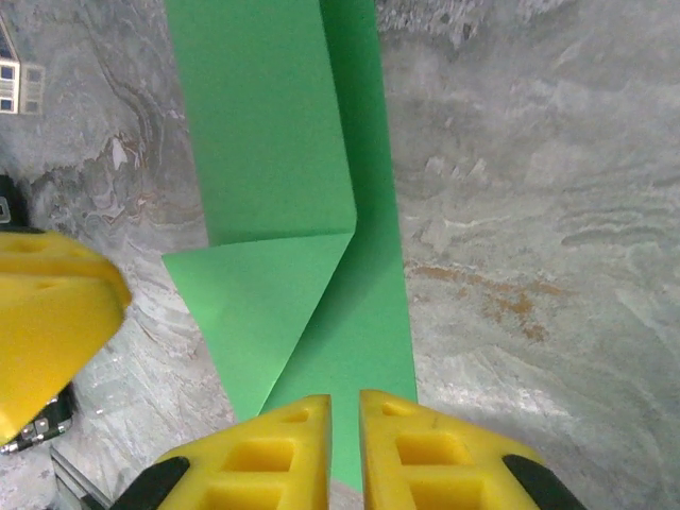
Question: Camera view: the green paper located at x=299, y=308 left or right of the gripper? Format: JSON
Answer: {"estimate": "left"}

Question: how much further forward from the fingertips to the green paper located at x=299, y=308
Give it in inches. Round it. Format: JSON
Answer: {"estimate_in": 2}

